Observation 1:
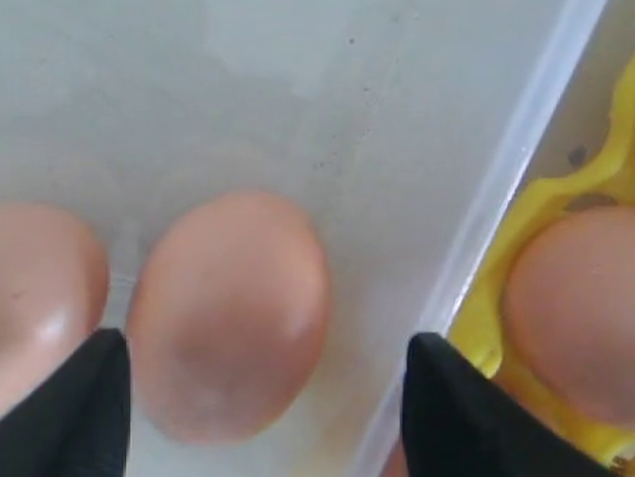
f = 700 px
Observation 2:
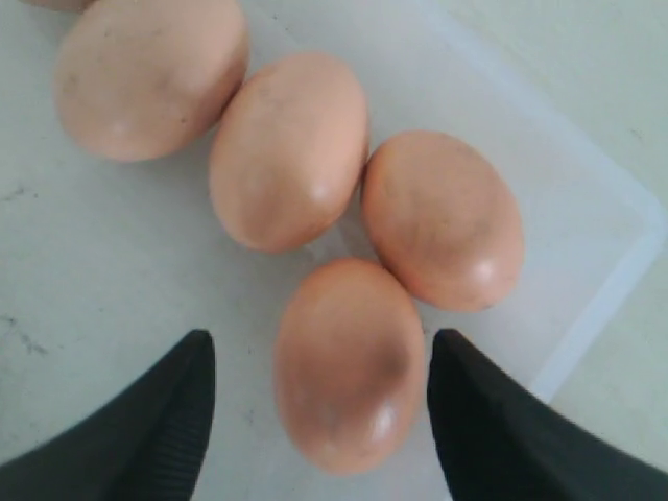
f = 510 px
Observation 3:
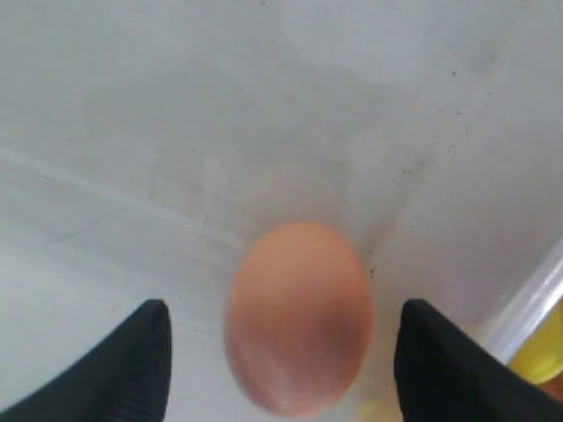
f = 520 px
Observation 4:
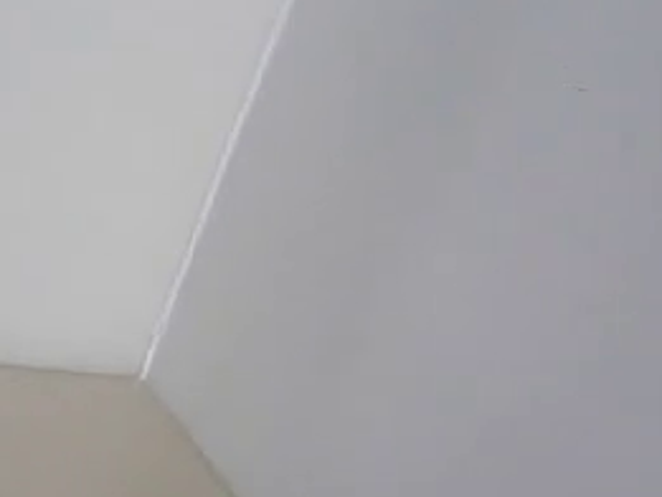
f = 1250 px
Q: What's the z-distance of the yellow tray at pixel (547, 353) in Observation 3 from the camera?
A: I'd estimate 12.9 cm.
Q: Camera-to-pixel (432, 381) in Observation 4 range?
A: The depth is 69.8 cm.
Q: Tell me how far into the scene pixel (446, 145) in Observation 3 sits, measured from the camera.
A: 14.2 cm, roughly.
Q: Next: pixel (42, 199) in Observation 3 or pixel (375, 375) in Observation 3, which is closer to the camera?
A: Pixel (42, 199) in Observation 3 is nearer the lens.
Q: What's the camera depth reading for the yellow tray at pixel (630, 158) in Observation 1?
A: I'd estimate 14.3 cm.
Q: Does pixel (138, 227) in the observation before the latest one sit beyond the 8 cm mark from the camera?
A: yep
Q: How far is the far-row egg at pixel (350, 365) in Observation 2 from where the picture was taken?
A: It's about 12.6 cm away.
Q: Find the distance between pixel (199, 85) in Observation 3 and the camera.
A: About 13.3 cm.
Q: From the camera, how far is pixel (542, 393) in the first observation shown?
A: 14.4 cm, roughly.
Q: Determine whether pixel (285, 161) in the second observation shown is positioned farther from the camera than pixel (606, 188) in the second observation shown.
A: nope
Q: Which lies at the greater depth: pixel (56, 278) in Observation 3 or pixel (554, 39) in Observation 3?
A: That's pixel (56, 278) in Observation 3.
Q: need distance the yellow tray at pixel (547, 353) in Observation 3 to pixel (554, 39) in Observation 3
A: Close to 7.9 cm.
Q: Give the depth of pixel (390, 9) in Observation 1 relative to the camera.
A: Close to 15.0 cm.
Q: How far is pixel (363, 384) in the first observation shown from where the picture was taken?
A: I'd estimate 18.0 cm.
